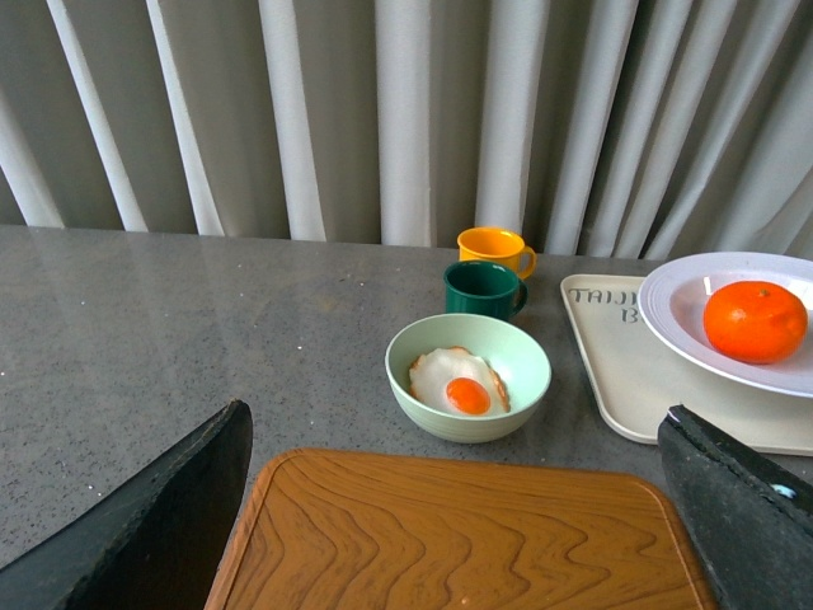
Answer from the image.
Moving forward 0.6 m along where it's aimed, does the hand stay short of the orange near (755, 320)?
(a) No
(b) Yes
a
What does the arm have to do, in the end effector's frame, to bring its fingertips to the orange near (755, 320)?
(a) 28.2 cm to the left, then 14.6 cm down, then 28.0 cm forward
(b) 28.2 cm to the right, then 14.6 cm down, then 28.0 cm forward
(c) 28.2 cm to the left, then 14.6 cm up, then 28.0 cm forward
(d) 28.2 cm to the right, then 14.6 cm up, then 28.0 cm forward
b
